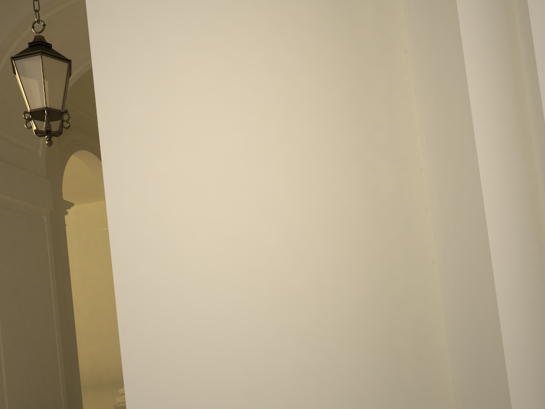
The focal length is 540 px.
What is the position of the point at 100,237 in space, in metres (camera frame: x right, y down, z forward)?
(-6.31, 1.21, 19.75)

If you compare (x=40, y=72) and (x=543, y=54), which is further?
(x=40, y=72)

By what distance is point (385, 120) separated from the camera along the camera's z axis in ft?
3.04

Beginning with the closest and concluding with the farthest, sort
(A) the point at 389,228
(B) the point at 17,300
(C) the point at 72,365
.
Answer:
1. (A) the point at 389,228
2. (B) the point at 17,300
3. (C) the point at 72,365

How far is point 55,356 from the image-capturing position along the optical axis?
22.6 ft

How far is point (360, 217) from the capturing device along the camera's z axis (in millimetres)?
904

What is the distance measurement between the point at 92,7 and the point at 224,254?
20.5 inches

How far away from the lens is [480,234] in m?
0.55

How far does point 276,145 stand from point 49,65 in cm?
389

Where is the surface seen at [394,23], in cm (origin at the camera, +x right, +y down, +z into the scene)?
(20, -29, 96)

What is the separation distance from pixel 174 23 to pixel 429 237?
1.91 ft

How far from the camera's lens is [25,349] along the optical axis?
630 centimetres

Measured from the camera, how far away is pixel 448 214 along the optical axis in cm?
71

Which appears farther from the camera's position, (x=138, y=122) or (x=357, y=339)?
(x=138, y=122)

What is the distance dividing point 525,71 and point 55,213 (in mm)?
9405

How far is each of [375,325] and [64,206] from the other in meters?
9.65

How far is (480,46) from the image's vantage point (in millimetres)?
555

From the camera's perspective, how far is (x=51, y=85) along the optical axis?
432cm

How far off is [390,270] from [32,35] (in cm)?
685

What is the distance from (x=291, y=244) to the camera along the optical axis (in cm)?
91

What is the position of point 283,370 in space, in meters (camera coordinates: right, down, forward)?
(0.02, 0.28, 0.88)

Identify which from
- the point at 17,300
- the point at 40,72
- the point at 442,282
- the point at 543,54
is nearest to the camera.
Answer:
the point at 543,54

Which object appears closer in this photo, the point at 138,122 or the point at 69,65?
the point at 138,122
